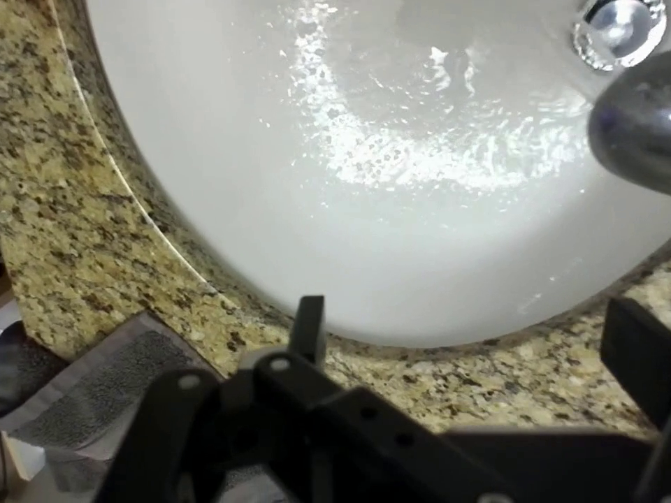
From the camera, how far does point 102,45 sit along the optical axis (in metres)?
0.299

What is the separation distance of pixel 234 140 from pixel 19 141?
0.430 feet

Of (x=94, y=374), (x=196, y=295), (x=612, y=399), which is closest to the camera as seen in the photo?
(x=612, y=399)

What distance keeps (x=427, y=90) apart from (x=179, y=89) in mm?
167

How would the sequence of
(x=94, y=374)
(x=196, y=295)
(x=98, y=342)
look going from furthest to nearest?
(x=98, y=342), (x=94, y=374), (x=196, y=295)

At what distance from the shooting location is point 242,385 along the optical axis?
0.384 ft

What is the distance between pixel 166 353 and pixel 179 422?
311 millimetres

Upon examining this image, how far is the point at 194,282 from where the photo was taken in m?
0.352

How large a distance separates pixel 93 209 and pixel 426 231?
22.6 cm

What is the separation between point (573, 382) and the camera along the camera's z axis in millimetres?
287

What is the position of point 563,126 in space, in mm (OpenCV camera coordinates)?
(158, -87, 347)

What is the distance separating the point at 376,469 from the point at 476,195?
31.6cm

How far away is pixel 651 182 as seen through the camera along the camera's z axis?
151 mm

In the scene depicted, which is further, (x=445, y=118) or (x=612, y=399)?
(x=445, y=118)

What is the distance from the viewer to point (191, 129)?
1.122 feet

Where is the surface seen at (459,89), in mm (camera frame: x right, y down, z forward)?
(88, -115, 360)

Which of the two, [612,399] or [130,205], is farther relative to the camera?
[130,205]

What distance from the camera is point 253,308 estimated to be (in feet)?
1.166

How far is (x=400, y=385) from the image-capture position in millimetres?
336

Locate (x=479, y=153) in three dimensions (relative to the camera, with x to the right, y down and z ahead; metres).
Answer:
(0.106, -0.072, 0.369)

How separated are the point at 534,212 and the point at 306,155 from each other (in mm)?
169

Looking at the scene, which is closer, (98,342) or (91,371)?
(91,371)

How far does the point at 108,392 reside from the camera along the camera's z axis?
405 millimetres
